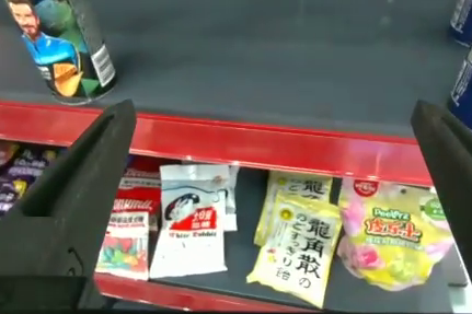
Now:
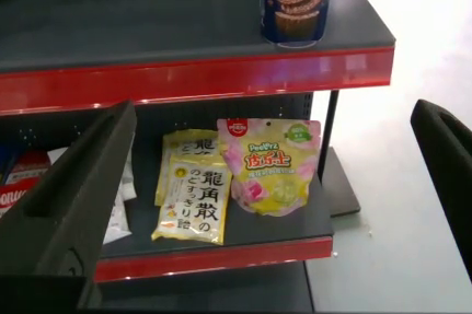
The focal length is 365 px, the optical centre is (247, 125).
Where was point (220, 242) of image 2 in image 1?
[319, 304]
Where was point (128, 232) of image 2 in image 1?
[224, 267]
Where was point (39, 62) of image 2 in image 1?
[195, 108]
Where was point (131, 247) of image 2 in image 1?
[224, 285]
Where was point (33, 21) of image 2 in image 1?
[187, 55]
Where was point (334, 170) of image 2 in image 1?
hidden
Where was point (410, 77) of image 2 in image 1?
out of view
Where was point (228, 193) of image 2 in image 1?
[334, 248]
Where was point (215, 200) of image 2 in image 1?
[319, 255]
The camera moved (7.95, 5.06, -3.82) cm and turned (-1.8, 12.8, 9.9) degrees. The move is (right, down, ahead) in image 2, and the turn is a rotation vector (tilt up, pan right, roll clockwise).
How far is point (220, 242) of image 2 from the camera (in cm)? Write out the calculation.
Match in image 1: (319, 304)
Lens distortion: small
With the camera's turn undone = (319, 304) rotated by (1.8, -12.8, -9.9) degrees = (264, 278)
Parallax in x = 264 - 220 = 44 px
Pixels from centre = 264 - 247 = 17 px
Depth = (focal length * move right - pixels from centre * move ahead) / parallax = (365 * 7.95 - 17 * (-3.82)) / 44 = (2901.75 - (-64.94)) / 44 = 2966.69 / 44 = 67.4 cm
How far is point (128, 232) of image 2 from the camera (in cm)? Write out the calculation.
Match in image 1: (224, 267)
Lens distortion: small
With the camera's turn undone = (224, 267) rotated by (1.8, -12.8, -9.9) degrees = (166, 267)
Parallax in x = 166 - 128 = 38 px
Pixels from centre = 166 - 247 = -81 px
Depth = (focal length * move right - pixels from centre * move ahead) / parallax = (365 * 7.95 - (-81) * (-3.82)) / 38 = (2901.75 - 309.42) / 38 = 2592.33 / 38 = 68.2 cm
